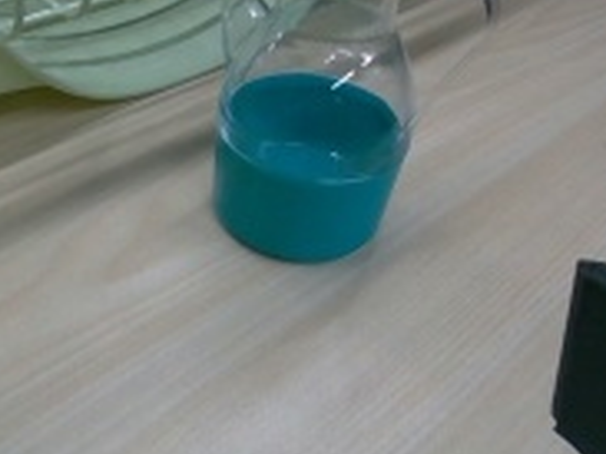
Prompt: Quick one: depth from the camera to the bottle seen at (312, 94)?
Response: 8.7 in.

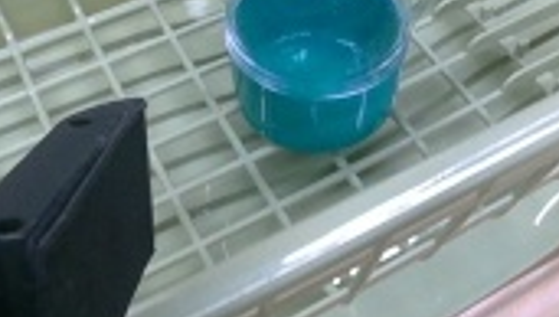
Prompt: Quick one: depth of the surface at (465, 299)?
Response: 10.6 in.

